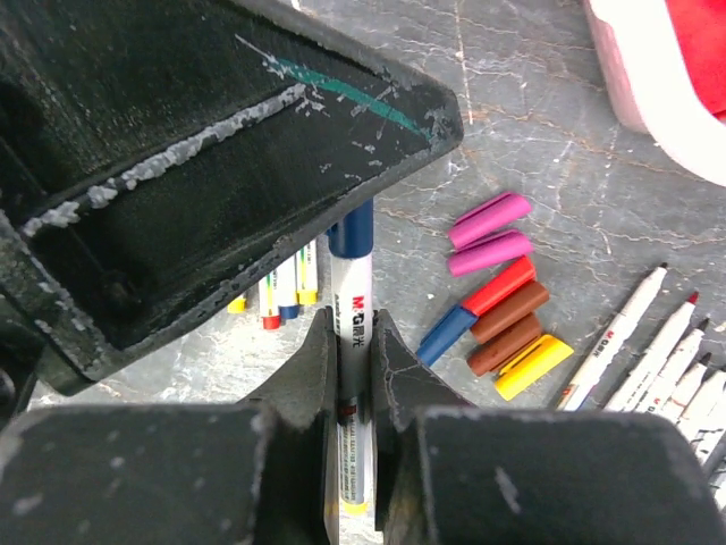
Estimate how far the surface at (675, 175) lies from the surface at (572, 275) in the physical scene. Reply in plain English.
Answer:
I'd say 2.7 inches.
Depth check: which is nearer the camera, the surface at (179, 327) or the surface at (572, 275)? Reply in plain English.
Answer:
Looks like the surface at (179, 327).
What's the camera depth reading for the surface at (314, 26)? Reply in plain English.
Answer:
2.8 inches.
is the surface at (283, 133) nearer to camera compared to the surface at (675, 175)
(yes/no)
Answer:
yes
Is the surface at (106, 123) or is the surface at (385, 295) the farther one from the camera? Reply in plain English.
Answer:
The surface at (385, 295) is the more distant one.
